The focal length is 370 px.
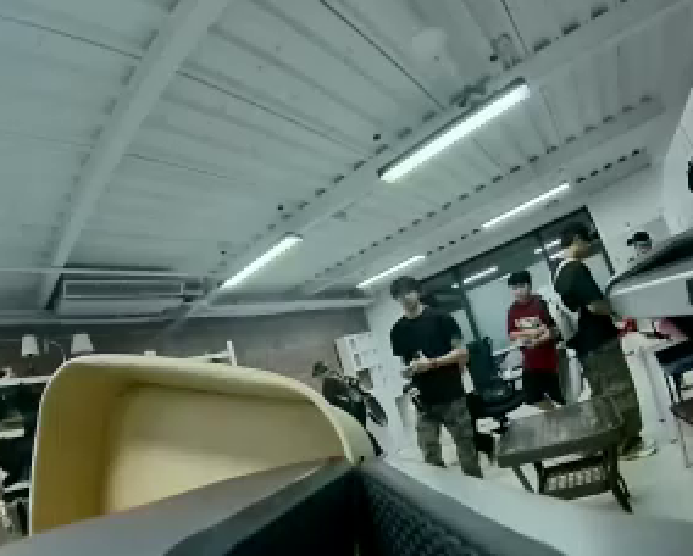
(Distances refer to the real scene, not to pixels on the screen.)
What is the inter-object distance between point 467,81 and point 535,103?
3.213 feet

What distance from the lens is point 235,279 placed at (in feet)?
12.810

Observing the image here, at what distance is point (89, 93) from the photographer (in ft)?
5.459

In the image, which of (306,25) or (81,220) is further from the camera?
(81,220)

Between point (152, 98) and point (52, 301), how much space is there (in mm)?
3252

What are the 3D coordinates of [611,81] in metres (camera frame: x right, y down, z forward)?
(2.573, -1.914, 2.874)

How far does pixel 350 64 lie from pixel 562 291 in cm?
211.5

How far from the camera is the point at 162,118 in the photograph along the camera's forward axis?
2062mm

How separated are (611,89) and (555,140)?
903mm

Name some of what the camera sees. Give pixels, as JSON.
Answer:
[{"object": "container", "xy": [174, 440]}]

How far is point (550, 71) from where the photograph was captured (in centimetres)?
233.4

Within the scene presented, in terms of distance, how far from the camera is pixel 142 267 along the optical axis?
3.894 m

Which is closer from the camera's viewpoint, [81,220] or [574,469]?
[574,469]

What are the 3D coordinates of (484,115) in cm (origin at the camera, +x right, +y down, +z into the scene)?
(94.7, -111.8, 232.6)

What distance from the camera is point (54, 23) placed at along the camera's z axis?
1218 mm

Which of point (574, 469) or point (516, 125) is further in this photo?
point (516, 125)

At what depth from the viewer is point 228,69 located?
188.7cm

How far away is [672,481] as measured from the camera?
5.352 ft
